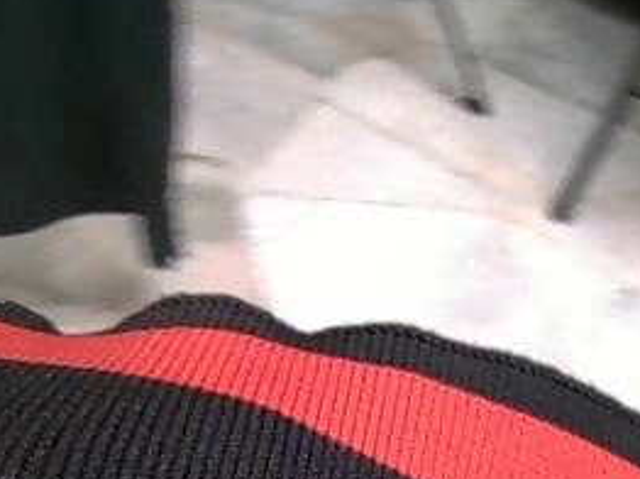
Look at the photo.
Along the camera's viewing axis, the point at x=624, y=470 is 0.094 m out.
Along the camera's viewing axis, the point at x=616, y=460 is 0.094 m out.
The camera depth at the point at x=616, y=443 is 0.095 m.
